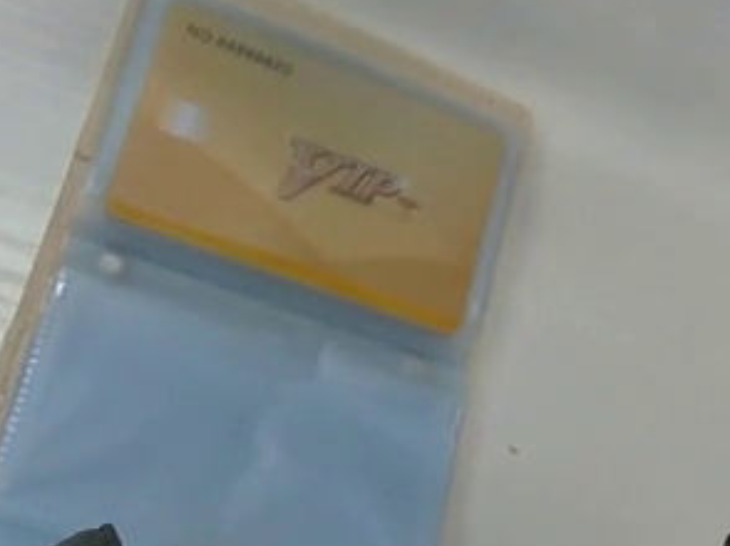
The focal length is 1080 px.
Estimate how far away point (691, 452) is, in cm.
28.7
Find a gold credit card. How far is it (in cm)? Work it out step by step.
Location: (294, 165)
Edges: (138, 103), (485, 225)
Span in the image = √((485 − 138)² + (225 − 103)²) = 368 px
Real span ≈ 8.4 cm
Distance = focal length × real span / span in the image = 1080 × 8.4 / 368 = 24.7 cm
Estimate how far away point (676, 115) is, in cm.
31.0
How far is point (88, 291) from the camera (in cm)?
22.6
